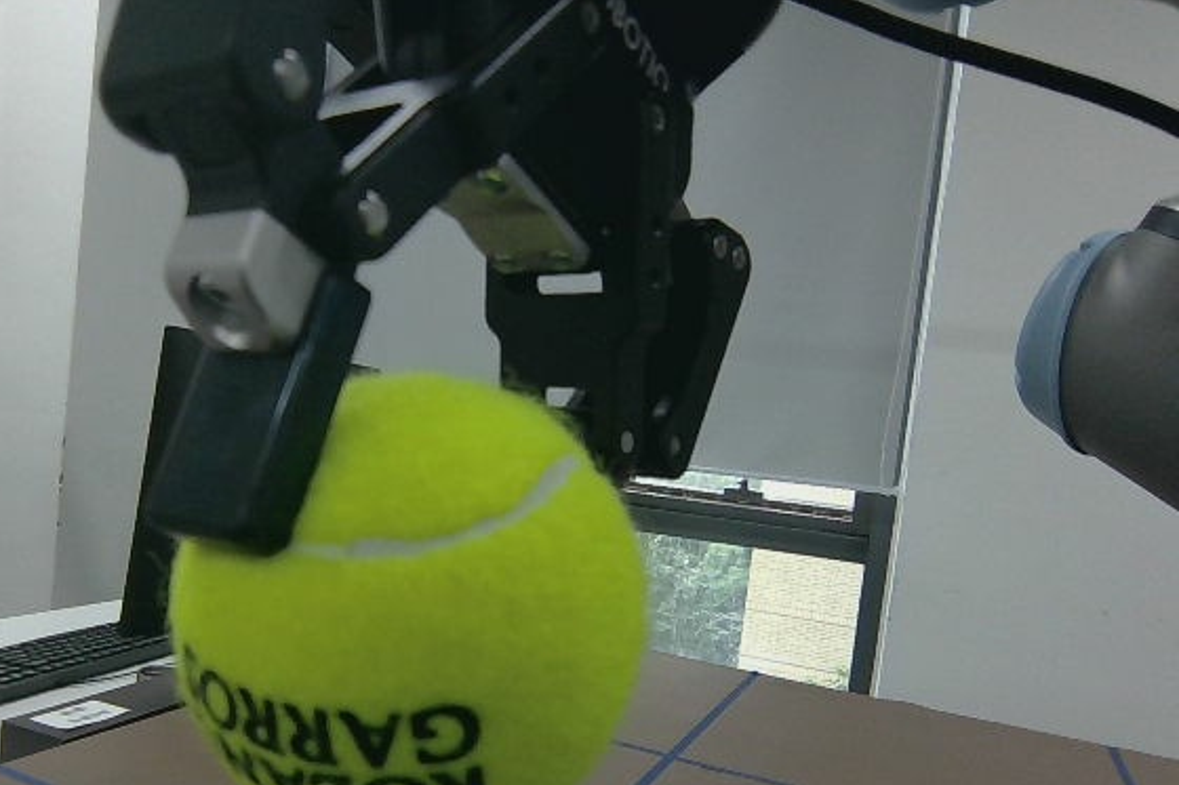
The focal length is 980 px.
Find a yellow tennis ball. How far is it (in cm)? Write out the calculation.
Location: (409, 678)
Edge pixels: (306, 507), (575, 782)
Size in the image = sqrt((575 - 306)^2 + (782 - 507)^2) = 385 px
True size: about 4.9 cm
Distance = focal length * true size / size in the image = 980 * 4.9 / 385 = 12.5 cm
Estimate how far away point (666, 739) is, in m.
0.944
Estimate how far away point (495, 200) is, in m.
0.170
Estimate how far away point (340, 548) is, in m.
0.118
